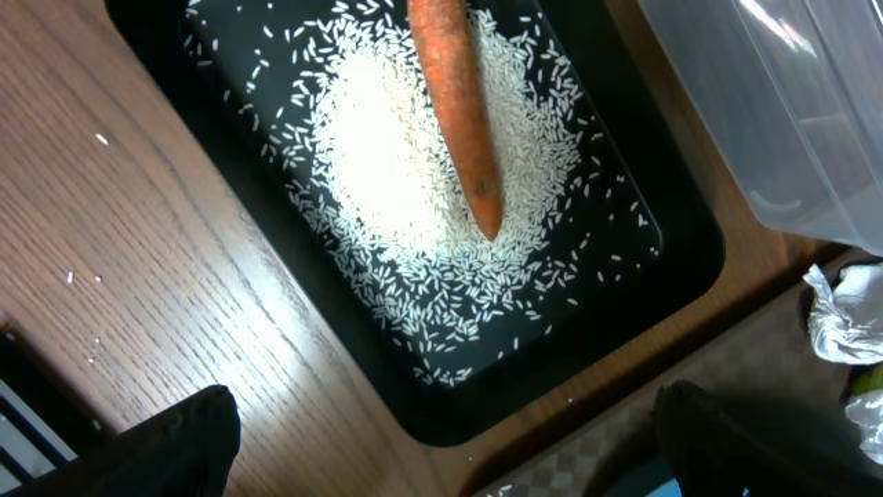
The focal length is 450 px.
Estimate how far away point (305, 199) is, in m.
0.240
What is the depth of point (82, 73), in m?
0.224
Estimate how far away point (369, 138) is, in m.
0.236
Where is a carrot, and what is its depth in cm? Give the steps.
Location: (471, 140)
Opposite edges: (439, 122), (486, 112)
Span in the image = √((486 - 439)² + (122 - 112)²) = 48 px
Actual span ≈ 2.4 cm
Depth = focal length × actual span / span in the image = 450 × 2.4 / 48 = 22.5 cm
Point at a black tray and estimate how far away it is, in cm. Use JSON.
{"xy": [443, 414], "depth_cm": 25.2}
